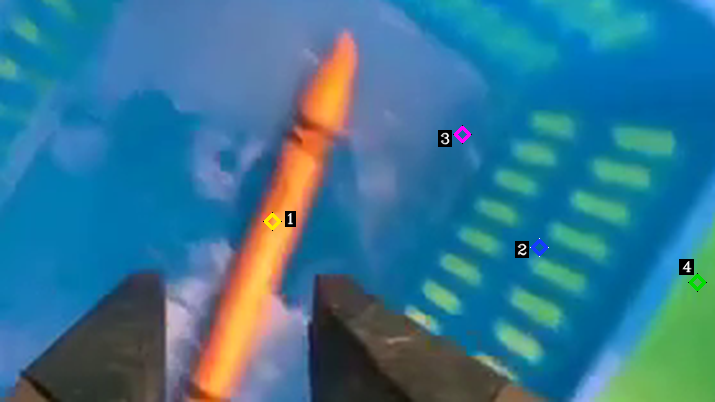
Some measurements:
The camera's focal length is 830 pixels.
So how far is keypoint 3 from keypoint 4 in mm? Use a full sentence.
Keypoint 3 and keypoint 4 sit about 68 millimetres from each other.
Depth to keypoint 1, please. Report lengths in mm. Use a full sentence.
The photo places keypoint 1 at a depth of 175 millimetres.
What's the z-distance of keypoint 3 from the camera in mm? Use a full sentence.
Relative to the camera, keypoint 3 sits at a depth of 189 millimetres.
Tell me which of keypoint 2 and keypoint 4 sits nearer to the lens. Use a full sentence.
Looking at keypoint 2 and keypoint 4, the camera sits closer to keypoint 2.
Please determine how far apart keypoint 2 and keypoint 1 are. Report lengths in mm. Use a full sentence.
The distance from keypoint 2 to keypoint 1 is 51 millimetres.
